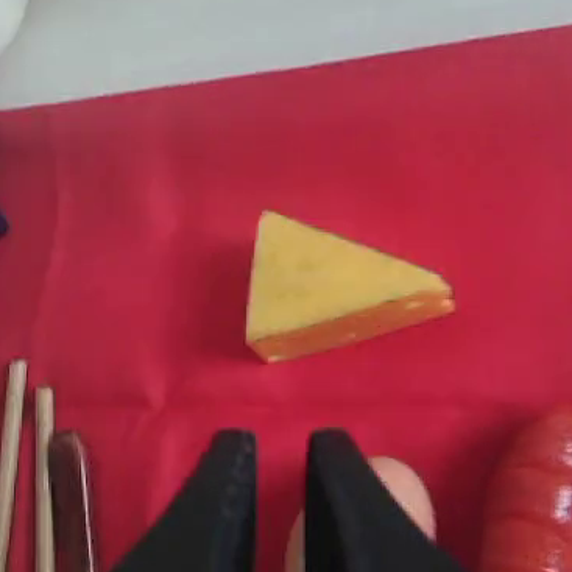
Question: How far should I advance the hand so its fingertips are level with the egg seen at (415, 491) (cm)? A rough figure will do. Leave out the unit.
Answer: 10

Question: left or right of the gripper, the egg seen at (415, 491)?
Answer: right

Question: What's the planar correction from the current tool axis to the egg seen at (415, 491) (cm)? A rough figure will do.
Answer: 4 to the right, 7 down

